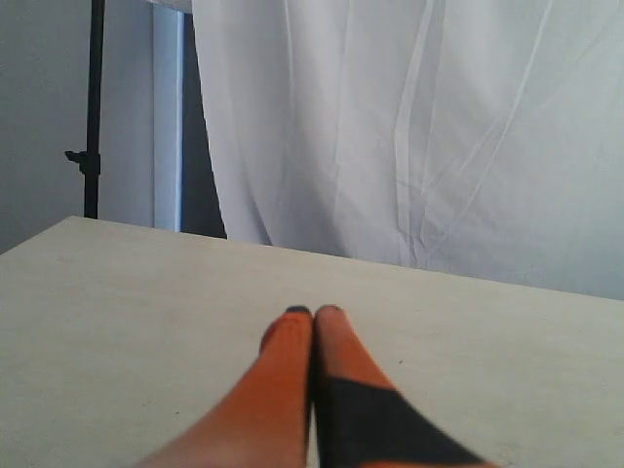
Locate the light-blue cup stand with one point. I don't see the light-blue cup stand anywhere in the frame.
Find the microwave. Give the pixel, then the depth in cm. I can't answer that: there isn't a microwave in the photo.
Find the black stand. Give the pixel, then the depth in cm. [94, 108], 76 centimetres
